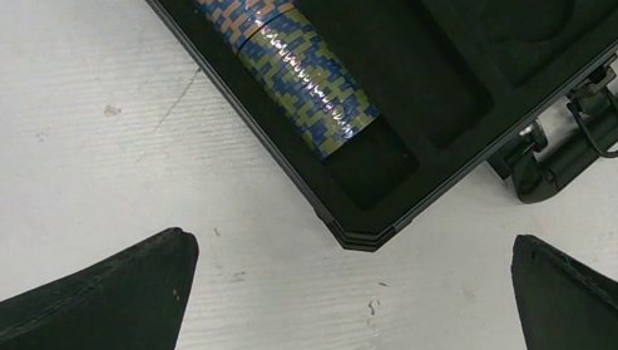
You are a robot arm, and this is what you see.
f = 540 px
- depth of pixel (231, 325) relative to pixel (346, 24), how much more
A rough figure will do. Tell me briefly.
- Estimated 4 cm.
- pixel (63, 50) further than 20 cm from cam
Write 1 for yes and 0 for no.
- 1
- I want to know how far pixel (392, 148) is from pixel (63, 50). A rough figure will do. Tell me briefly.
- ~19 cm
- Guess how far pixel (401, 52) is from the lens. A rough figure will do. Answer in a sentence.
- The depth is 29 cm.
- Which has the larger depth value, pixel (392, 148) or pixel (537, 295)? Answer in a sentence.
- Pixel (392, 148) is the farther one.
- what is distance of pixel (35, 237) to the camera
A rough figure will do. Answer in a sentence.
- Its depth is about 32 cm.
